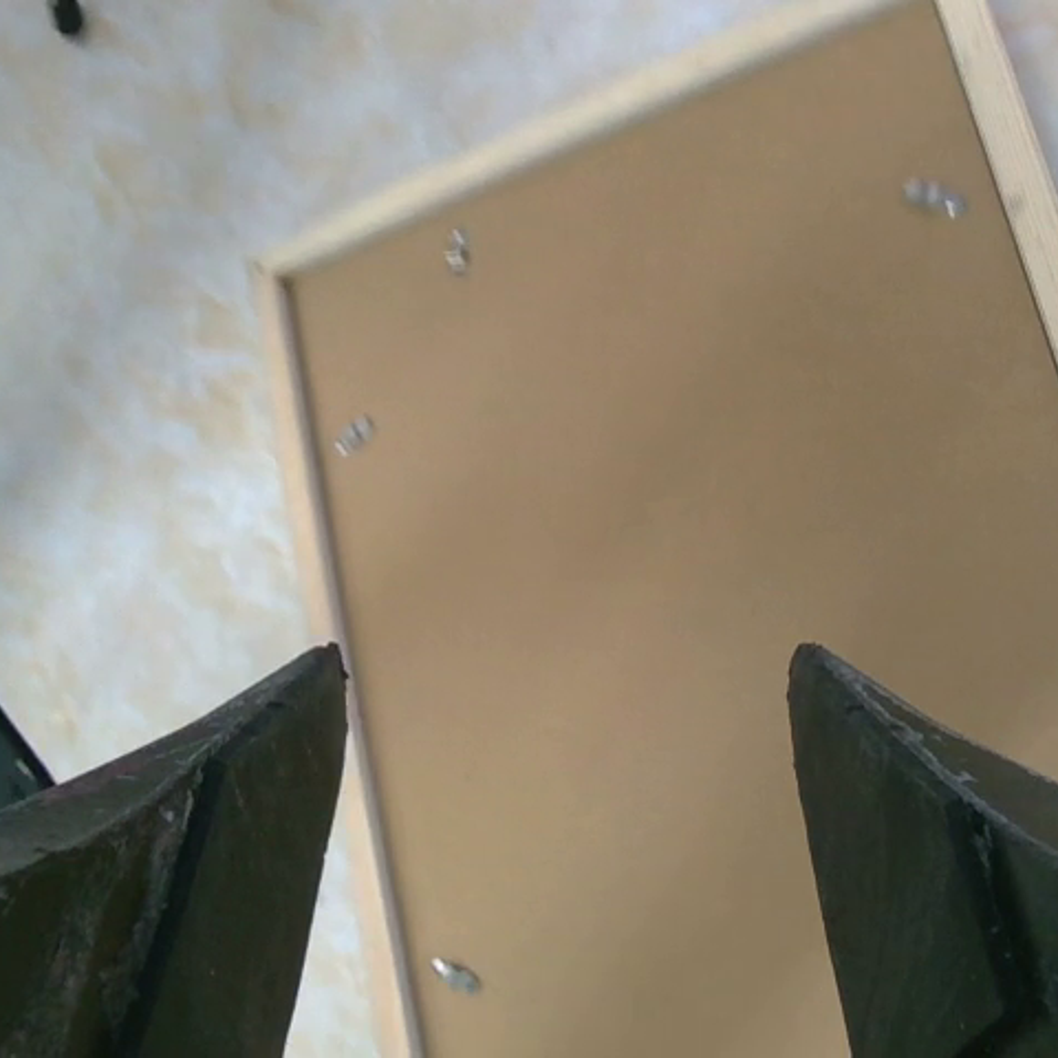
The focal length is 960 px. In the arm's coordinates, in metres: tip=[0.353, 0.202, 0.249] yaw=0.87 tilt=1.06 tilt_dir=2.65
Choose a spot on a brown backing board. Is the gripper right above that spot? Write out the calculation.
Brown backing board: at (660, 452)
Where the gripper would land: (785, 676)
Gap right in the picture ≈ -0.046 m
Gap up in the picture ≈ 0.089 m
Picture right, in the arm's axes = (cos(yaw), sin(yaw)) = (cos(0.87), sin(0.87)) = (0.645, 0.764)
Picture up, in the arm's axes = (-sin(yaw), cos(yaw)) = (-0.764, 0.645)
Move = gap right × picture right + gap up × picture up = -0.046 × (0.645, 0.764) + 0.089 × (-0.764, 0.645) = (-0.098, 0.022) m
New position = tip + move = (0.353, 0.202) + (-0.098, 0.022) = (0.255, 0.224) m
Length of the move = √((-0.098)² + 0.022²) = 0.100 m
Lined up (within 0.02 m)? 0.100 ≥ 0.02, so no
